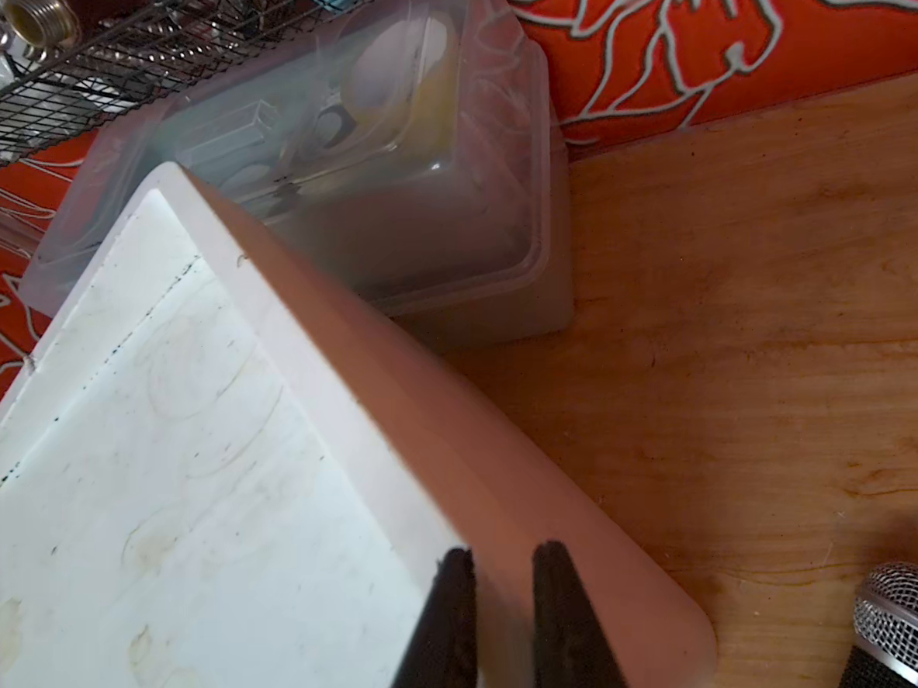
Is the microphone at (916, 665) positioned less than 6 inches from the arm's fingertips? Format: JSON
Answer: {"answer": false}
